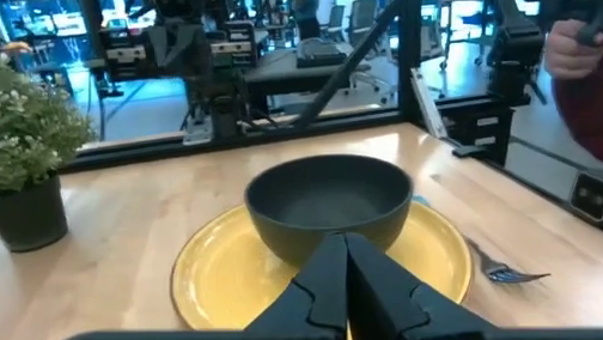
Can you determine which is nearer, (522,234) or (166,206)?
(522,234)

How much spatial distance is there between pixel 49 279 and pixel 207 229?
0.556 feet

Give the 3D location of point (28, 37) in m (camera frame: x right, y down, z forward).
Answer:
(-2.865, -1.384, 4.143)

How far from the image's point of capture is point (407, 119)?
78.6 cm

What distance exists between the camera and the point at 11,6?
406.3 centimetres

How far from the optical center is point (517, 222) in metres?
0.414

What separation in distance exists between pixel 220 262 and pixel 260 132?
15.90 inches

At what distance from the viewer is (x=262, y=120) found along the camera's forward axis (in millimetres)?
799

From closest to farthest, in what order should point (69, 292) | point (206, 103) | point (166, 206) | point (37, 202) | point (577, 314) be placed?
point (577, 314) → point (69, 292) → point (37, 202) → point (166, 206) → point (206, 103)

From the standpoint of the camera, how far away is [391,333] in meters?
0.062

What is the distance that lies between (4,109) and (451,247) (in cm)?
44.5

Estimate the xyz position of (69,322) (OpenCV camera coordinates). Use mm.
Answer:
(-205, 135, 339)

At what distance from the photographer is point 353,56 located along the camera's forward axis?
2.441 ft

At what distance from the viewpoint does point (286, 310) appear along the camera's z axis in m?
0.062

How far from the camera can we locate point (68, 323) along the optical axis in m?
0.337

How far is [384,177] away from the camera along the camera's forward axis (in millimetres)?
380

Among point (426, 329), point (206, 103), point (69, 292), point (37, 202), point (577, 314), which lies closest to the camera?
point (426, 329)

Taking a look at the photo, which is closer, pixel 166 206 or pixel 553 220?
pixel 553 220

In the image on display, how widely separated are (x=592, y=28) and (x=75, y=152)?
72.3cm

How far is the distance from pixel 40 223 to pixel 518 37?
33.69 inches

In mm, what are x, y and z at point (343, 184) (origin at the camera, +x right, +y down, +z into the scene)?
(46, 16, 416)

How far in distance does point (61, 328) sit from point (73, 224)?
211mm

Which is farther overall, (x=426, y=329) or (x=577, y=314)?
(x=577, y=314)
